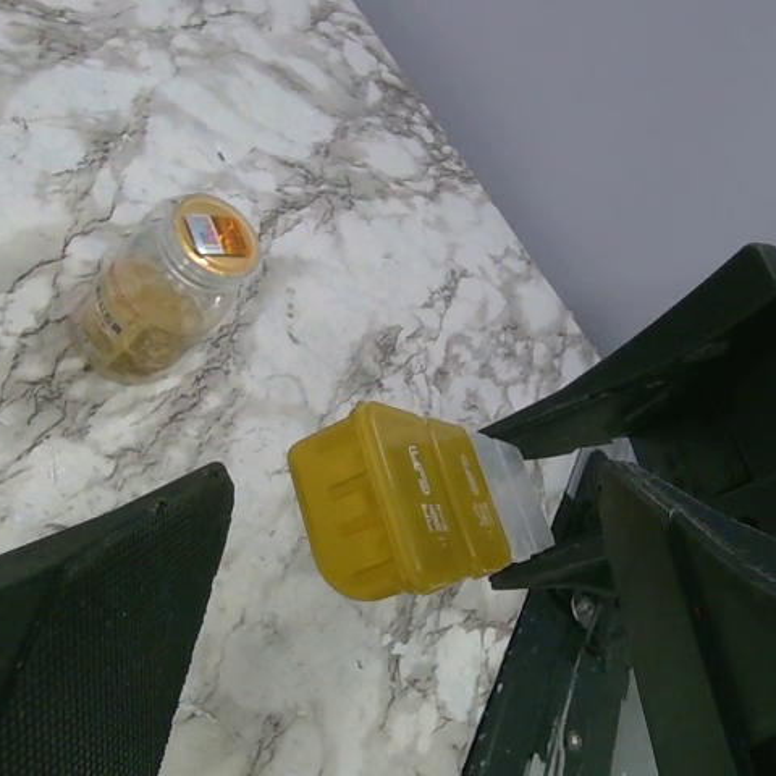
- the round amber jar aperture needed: 5 centimeters.
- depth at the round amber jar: 25 centimeters.
